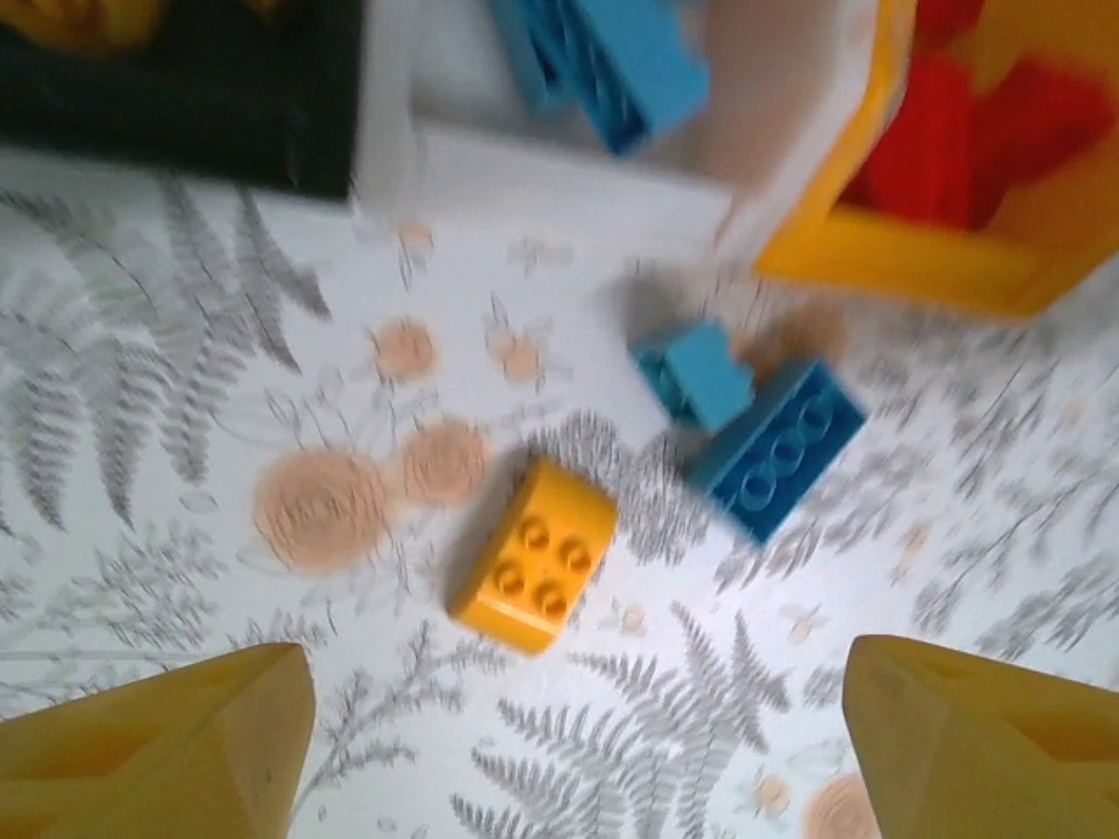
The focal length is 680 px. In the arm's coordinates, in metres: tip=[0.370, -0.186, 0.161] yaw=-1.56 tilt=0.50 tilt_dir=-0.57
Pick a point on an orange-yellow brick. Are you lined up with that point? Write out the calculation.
Orange-yellow brick: at (534, 553)
Spot straight below the gripper: (453, 508)
Gap right in the image ≈ 0.023 m
Gap up in the image ≈ -0.012 m
Image right, in the arm's axes = (cos(yaw), sin(yaw)) = (cos(-1.56), sin(-1.56)) = (0.011, -1.000)
Image up, in the arm's axes = (-sin(yaw), cos(yaw)) = (1.000, 0.011)
Move = gap right × image right + gap up × image up = 0.023 × (0.011, -1.000) + (-0.012) × (1.000, 0.011) = (-0.012, -0.023) m
Goal = tip + move = (0.370, -0.186) + (-0.012, -0.023) = (0.358, -0.209) m
Distance to move = √((-0.012)² + (-0.023)²) = 0.026 m
Lined up (within 0.02 m)? 0.026 ≥ 0.02, so no
